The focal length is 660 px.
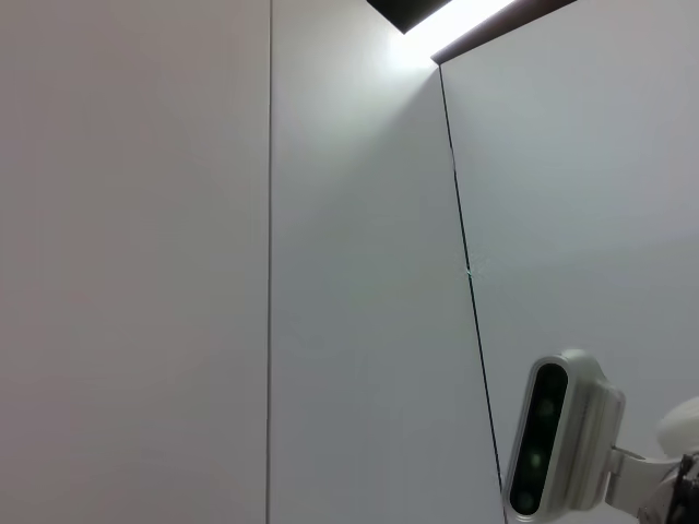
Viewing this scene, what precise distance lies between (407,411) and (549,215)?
379 mm

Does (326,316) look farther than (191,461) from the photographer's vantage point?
Yes

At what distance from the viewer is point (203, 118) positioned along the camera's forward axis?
2.096 feet

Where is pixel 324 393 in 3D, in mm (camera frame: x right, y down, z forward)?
(-18, 133, 685)

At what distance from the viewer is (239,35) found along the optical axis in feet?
2.366

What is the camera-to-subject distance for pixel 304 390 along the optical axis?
0.658 metres

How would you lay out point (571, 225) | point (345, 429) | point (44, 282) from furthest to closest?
point (571, 225)
point (345, 429)
point (44, 282)

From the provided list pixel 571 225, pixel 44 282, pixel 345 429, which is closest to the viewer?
pixel 44 282

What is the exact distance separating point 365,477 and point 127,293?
0.335 meters

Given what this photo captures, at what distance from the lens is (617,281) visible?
89.0cm

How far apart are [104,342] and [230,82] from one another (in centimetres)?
32.0

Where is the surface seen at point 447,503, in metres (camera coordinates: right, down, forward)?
(0.130, 0.296, 0.827)

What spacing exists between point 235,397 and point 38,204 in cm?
22.6

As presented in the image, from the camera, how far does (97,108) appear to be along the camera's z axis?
540 millimetres

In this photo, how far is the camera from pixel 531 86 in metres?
1.055

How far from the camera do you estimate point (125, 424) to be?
0.489 meters

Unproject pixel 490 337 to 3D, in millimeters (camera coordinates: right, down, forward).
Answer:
(227, 112, 1016)

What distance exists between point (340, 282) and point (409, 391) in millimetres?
174

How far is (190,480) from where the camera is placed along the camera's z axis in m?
0.522

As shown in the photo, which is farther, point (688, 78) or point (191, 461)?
point (688, 78)

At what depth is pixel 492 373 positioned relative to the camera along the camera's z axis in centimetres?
100.2

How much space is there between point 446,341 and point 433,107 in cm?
41.2

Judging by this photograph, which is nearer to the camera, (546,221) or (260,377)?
(260,377)
